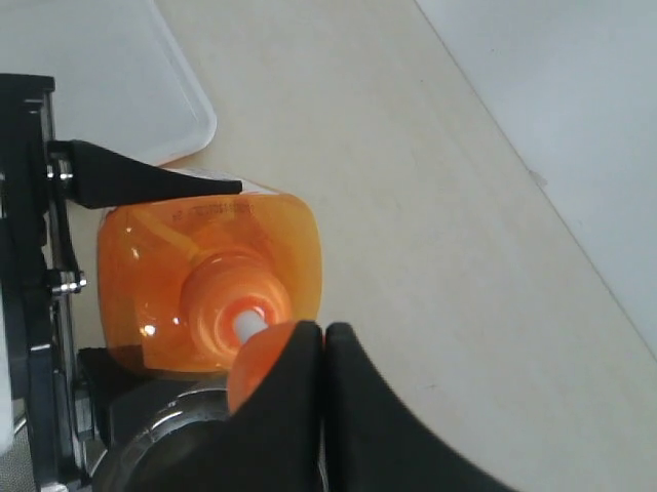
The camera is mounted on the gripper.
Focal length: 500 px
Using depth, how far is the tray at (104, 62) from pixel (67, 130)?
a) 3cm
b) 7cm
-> b) 7cm
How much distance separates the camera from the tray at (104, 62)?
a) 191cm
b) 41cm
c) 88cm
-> b) 41cm
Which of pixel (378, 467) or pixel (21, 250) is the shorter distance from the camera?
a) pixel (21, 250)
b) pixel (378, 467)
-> b) pixel (378, 467)
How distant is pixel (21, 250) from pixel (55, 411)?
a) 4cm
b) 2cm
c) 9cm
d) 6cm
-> d) 6cm
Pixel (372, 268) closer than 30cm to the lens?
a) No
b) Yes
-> a) No
